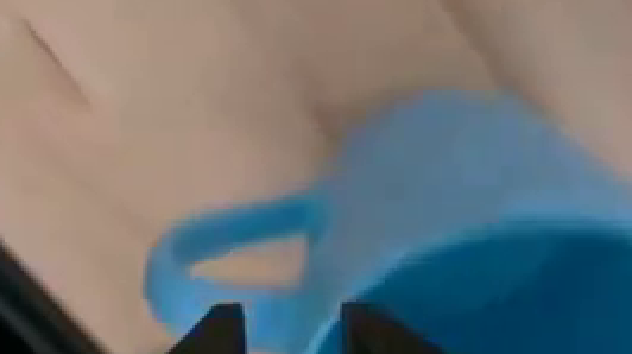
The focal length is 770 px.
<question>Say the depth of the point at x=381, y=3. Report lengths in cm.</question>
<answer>It's 20.4 centimeters away.</answer>
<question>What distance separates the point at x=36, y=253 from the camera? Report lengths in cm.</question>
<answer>Estimated at 23.6 centimeters.</answer>
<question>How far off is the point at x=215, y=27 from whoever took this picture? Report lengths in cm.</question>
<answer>Close to 20.7 centimeters.</answer>
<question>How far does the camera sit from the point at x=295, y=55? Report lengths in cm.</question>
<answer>About 20.9 centimeters from the camera.</answer>
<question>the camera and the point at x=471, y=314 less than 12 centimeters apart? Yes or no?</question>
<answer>No</answer>
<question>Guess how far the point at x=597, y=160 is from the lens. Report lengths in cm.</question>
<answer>Approximately 21.9 centimeters.</answer>
